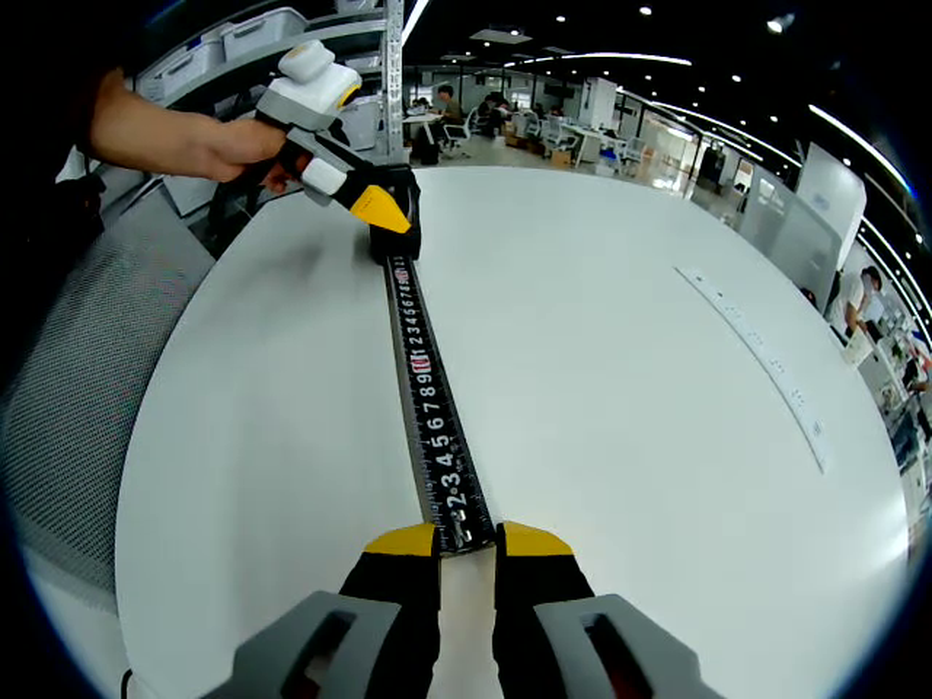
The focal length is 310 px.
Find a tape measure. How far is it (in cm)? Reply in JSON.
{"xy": [444, 472], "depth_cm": 12.7}
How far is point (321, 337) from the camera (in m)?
0.196
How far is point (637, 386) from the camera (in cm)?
18.4
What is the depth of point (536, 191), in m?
0.433
